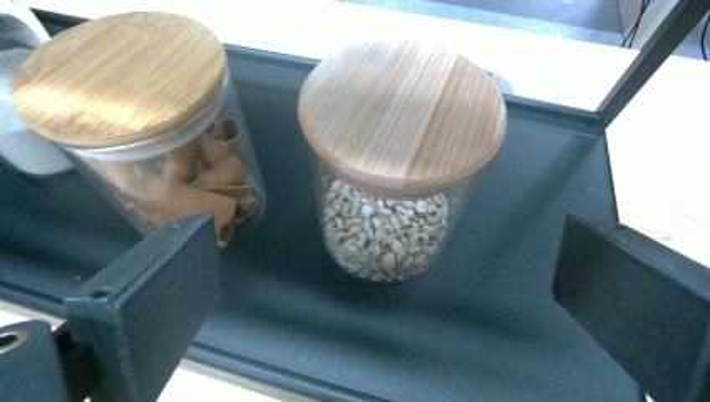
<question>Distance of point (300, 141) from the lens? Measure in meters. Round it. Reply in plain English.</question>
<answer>Looking through the camera, point (300, 141) is about 0.22 meters away.</answer>
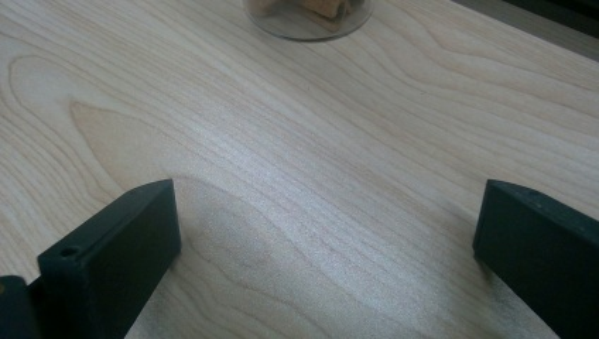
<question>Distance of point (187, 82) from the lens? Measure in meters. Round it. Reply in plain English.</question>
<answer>Looking through the camera, point (187, 82) is about 0.13 meters away.</answer>
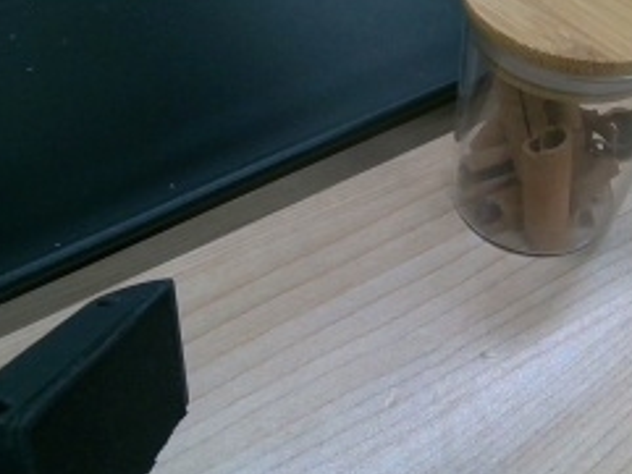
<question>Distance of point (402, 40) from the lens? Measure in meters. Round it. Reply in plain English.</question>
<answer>Looking through the camera, point (402, 40) is about 0.25 meters away.</answer>
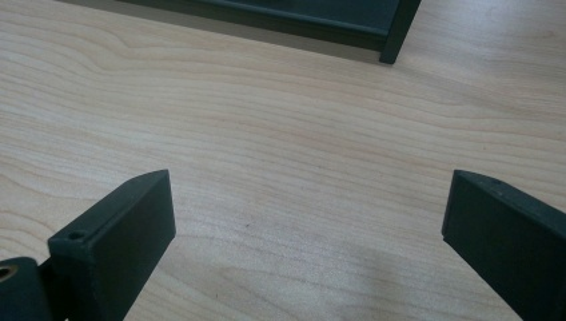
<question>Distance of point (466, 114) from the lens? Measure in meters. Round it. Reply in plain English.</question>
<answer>Looking through the camera, point (466, 114) is about 0.17 meters away.</answer>
